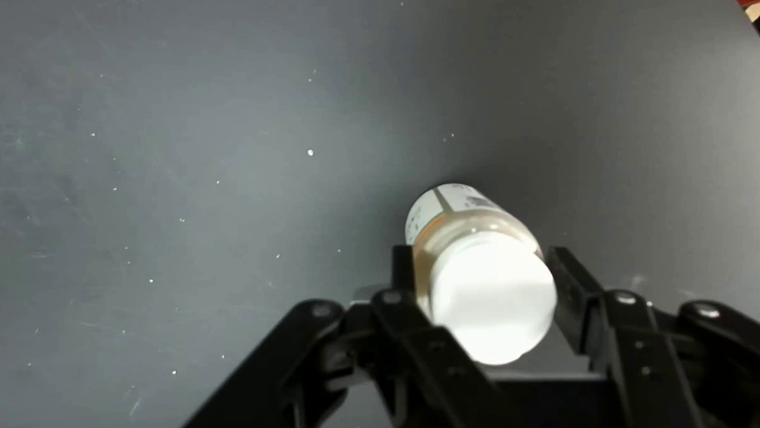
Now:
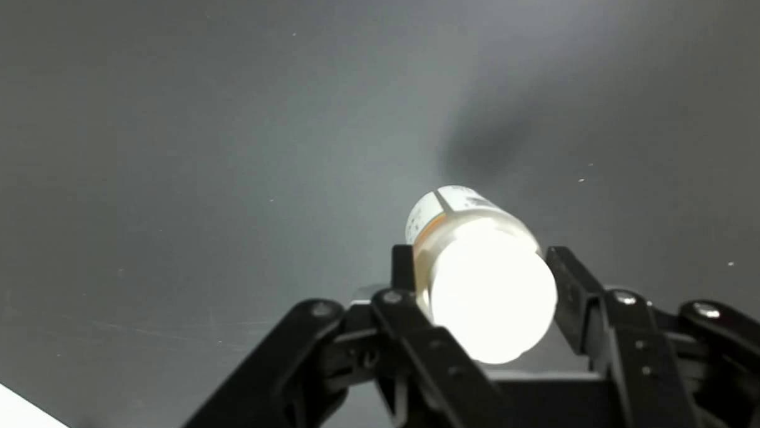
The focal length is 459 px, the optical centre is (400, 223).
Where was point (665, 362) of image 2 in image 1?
on the gripper
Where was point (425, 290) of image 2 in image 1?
moved
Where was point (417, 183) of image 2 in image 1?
out of view
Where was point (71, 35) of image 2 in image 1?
out of view
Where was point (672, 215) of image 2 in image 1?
[237, 62]
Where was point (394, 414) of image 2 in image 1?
on the gripper
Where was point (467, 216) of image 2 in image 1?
moved
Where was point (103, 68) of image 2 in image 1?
out of view
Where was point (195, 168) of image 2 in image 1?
out of view
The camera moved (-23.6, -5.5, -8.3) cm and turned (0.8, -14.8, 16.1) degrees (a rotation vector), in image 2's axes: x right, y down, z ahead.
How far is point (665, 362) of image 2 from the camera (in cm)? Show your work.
In image 1: it moves with the camera, so can't triangulate
Depth by eye ~ 9.2 cm
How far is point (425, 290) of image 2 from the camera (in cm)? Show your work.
In image 1: it moved, so can't triangulate
Depth by eye ~ 15.0 cm
